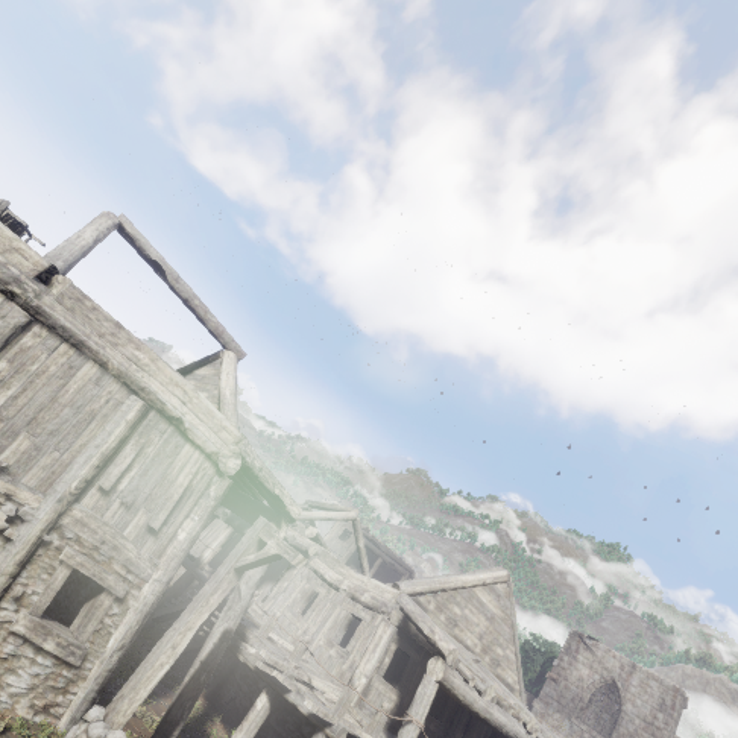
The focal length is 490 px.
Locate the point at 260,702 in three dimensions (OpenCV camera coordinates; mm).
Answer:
(-2552, 7828, 10886)

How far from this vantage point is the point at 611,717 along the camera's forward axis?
1163 inches

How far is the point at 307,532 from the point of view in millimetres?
17425

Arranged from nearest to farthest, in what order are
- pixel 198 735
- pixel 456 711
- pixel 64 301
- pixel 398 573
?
pixel 64 301 → pixel 198 735 → pixel 456 711 → pixel 398 573

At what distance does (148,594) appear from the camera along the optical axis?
888cm

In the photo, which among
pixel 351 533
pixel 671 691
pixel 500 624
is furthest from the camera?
pixel 351 533

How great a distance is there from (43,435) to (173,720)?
20.6ft

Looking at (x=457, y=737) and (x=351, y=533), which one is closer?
(x=457, y=737)

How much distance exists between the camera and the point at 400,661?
1401 cm

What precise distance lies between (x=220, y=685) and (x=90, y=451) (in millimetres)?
10901

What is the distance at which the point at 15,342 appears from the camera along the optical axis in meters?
7.67

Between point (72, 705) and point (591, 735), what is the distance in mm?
27582

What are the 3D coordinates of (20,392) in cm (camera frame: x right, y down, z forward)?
(-563, 41, 767)

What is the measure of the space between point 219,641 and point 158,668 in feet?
9.90

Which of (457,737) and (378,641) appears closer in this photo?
(378,641)

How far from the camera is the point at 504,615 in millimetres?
17007

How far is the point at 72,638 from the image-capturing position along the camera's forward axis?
26.6 feet

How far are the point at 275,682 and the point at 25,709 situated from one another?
5086mm

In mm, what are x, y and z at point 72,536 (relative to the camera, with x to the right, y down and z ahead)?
(-5166, 2942, 8155)

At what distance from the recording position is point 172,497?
9.22 metres

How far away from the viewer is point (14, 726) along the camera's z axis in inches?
284

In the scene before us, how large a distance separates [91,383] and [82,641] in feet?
15.0
